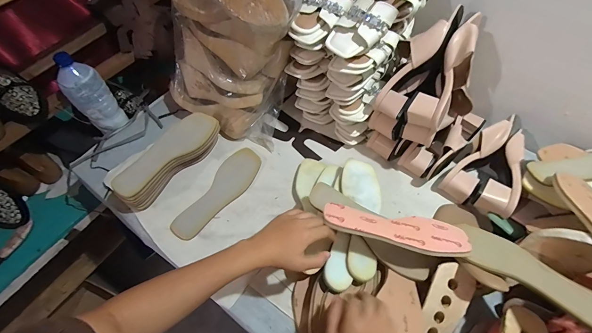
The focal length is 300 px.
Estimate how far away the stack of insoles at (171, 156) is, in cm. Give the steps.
Endpoints: (122, 201), (215, 118)
True span ≈ 27.1 cm
Span in the image = √((215 − 122)² + (201 − 118)²) = 125 px
Depth = focal length × true span ÷ span in the image = 300 × 27.1 ÷ 125 = 65.0 cm
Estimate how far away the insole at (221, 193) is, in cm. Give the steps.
Endpoints: (254, 152), (180, 239)
True span ≈ 24.6 cm
Span in the image = √((254 − 180)² + (239 − 152)²) = 114 px
Depth = focal length × true span ÷ span in the image = 300 × 24.6 ÷ 114 = 64.7 cm
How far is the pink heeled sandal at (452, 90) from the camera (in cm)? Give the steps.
Endpoints: (480, 13), (404, 138)
True span ≈ 28.6 cm
Span in the image = √((480 − 404)² + (138 − 13)²) = 146 px
Depth = focal length × true span ÷ span in the image = 300 × 28.6 ÷ 146 = 58.8 cm
